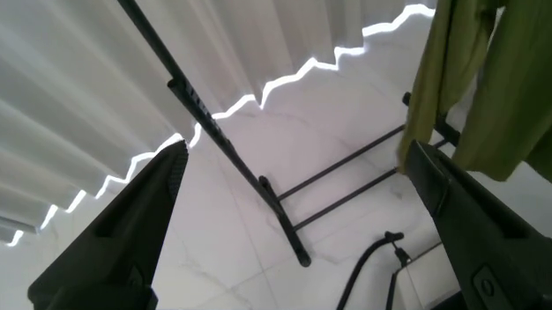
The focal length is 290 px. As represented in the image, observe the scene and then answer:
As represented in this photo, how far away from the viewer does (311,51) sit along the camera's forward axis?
4.710 ft

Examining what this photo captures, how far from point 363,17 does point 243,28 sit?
2.039 ft

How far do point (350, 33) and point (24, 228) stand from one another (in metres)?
1.900

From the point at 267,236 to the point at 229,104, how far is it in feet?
2.364

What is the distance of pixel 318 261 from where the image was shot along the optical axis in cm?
100.3

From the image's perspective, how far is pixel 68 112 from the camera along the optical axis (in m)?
1.157

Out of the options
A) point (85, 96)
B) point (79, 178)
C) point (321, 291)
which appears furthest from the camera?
point (79, 178)

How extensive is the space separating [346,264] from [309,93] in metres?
0.811

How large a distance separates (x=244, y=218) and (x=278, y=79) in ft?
2.430

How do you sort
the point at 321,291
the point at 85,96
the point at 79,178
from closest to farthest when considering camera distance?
the point at 321,291, the point at 85,96, the point at 79,178

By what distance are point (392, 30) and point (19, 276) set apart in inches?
86.45

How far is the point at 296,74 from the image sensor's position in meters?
1.484

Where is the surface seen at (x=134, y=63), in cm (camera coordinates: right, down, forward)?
(-56.9, -36.8, 113.7)

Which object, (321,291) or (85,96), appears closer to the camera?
(321,291)

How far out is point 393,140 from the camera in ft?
3.811

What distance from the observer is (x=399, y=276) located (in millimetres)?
686

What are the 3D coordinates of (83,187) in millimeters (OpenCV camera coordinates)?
(-957, 160, 1394)

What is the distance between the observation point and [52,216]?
145.0cm

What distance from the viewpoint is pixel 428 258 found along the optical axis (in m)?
0.697

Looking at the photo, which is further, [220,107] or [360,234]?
[220,107]

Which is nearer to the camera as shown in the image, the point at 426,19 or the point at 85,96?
the point at 85,96

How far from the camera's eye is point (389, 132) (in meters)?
1.188

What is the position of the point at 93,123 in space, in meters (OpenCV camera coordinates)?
(-0.809, -0.139, 1.250)
